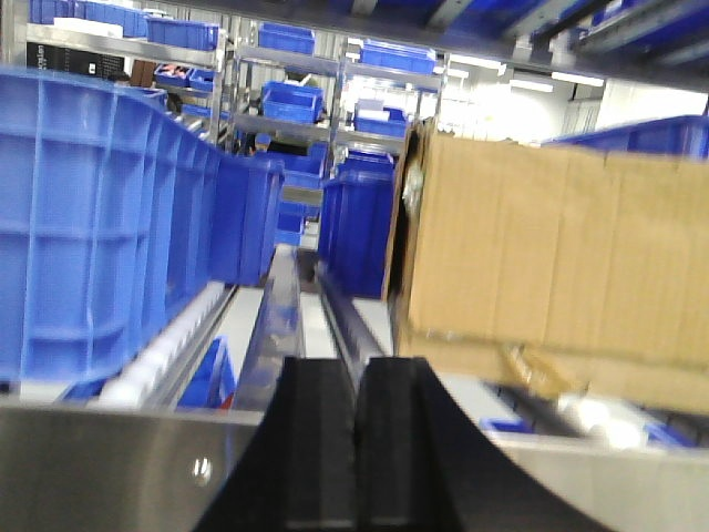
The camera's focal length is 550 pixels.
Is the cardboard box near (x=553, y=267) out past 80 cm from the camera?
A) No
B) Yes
A) No
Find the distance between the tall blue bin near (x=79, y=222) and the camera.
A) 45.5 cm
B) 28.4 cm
B) 28.4 cm
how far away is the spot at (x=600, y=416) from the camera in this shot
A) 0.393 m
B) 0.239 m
A) 0.393 m
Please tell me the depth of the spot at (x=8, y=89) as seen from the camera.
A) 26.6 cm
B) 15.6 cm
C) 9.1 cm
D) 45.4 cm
A) 26.6 cm
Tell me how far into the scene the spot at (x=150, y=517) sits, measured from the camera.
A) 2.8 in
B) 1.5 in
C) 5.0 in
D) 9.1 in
D) 9.1 in
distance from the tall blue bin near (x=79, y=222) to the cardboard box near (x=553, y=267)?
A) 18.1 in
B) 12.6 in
B) 12.6 in
